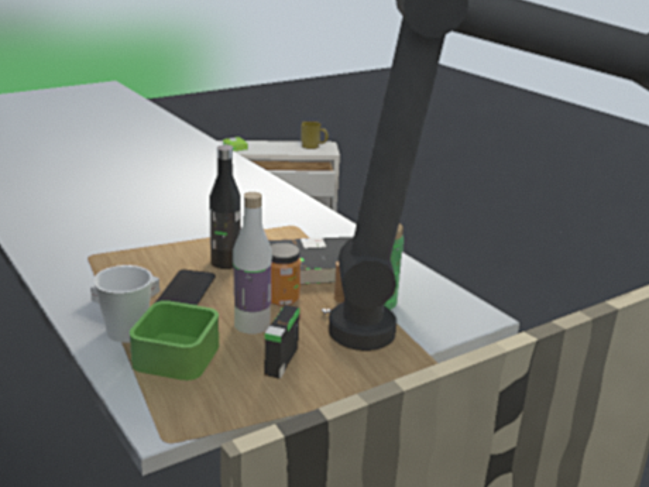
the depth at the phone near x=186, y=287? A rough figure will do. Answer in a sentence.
The distance between the camera and the phone near x=186, y=287 comes out to 1.4 m.
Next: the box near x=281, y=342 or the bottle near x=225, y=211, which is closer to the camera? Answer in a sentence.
Of the box near x=281, y=342 and the bottle near x=225, y=211, nearest the camera position is the box.
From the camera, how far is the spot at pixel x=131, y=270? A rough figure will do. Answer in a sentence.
The spot at pixel x=131, y=270 has a depth from the camera of 1.3 m.
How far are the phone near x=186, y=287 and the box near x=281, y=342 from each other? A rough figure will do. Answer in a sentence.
Measured point to point, the phone near x=186, y=287 and the box near x=281, y=342 are 0.3 m apart.
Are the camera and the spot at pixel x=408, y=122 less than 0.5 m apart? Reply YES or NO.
NO
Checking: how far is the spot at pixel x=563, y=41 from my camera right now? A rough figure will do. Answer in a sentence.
The depth of the spot at pixel x=563, y=41 is 1.1 m.
